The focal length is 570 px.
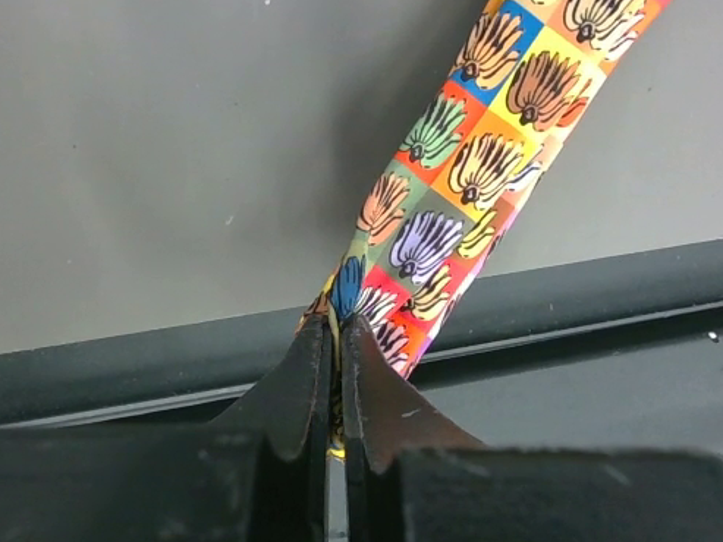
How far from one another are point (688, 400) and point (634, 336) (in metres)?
0.044

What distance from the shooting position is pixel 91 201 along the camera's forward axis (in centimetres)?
16.1

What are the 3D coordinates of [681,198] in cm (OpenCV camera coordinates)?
(11.0, -2.5, 20.4)

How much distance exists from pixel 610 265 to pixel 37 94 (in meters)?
0.195

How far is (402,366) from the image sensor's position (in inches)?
5.90

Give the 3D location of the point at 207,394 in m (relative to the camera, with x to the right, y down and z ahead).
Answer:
(-0.055, 0.044, 0.201)

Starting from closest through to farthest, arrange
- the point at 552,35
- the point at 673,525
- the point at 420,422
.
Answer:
the point at 673,525
the point at 420,422
the point at 552,35

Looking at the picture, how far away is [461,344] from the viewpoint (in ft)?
0.728

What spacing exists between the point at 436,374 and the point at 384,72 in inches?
4.38

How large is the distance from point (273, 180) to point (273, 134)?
0.046 ft

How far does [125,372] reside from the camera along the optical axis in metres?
0.189

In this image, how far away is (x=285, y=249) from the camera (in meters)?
0.181

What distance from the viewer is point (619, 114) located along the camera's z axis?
186mm

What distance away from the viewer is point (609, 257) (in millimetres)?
210

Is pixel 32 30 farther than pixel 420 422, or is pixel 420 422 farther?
pixel 32 30

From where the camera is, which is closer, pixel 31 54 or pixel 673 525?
pixel 673 525

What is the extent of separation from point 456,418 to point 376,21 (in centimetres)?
14.5

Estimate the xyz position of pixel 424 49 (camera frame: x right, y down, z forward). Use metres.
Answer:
(0.017, -0.063, 0.163)

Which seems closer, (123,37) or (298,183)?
(123,37)

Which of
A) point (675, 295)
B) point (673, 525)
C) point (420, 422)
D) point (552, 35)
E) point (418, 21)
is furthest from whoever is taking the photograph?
point (675, 295)

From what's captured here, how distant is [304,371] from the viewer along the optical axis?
104 mm

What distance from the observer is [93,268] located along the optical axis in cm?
17.0

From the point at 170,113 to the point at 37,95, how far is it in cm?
3.5
